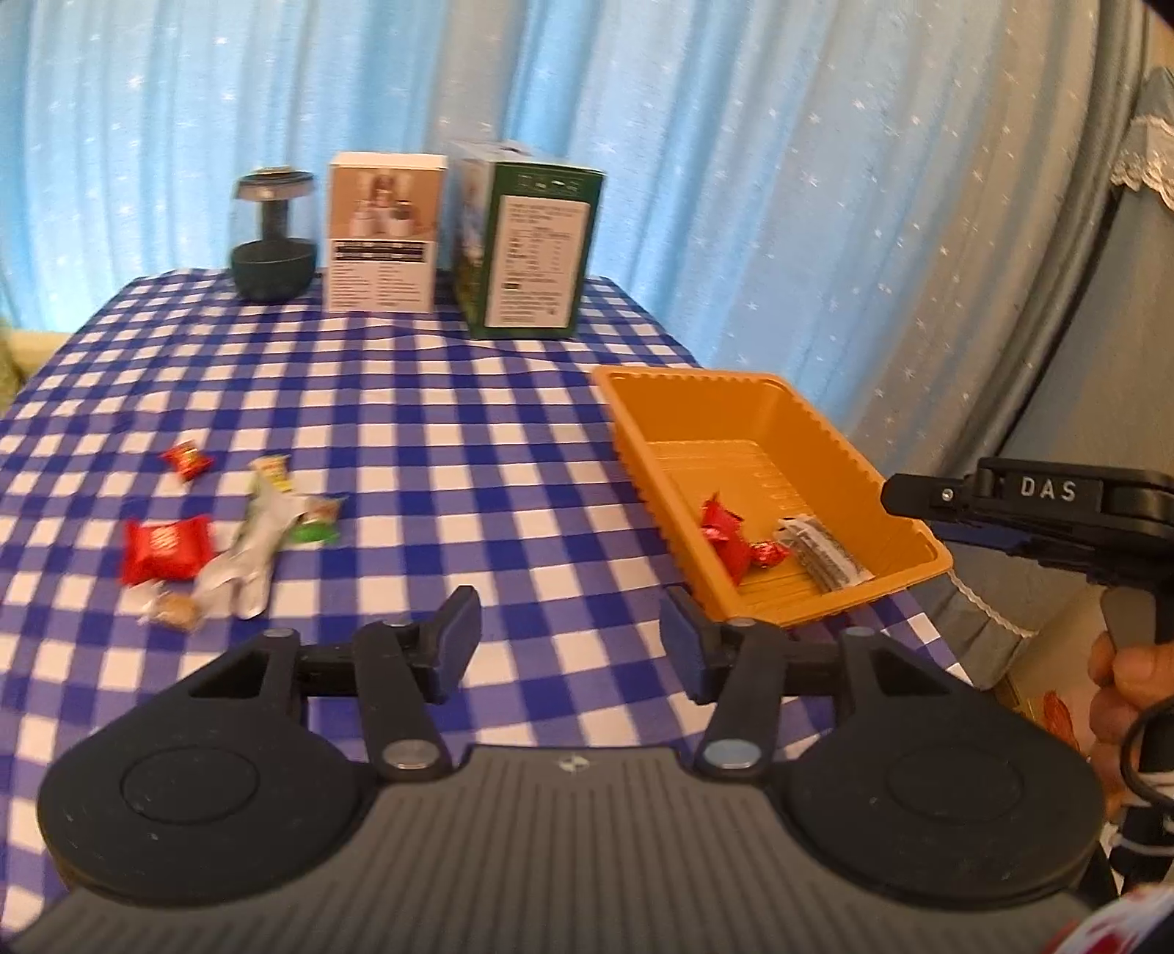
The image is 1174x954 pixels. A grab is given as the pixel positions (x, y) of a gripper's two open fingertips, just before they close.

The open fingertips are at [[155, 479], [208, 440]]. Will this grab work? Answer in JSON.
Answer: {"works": true}

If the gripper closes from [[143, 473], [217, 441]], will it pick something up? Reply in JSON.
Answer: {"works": true}

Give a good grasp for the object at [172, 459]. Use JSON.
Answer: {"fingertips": [[156, 483], [214, 444]]}

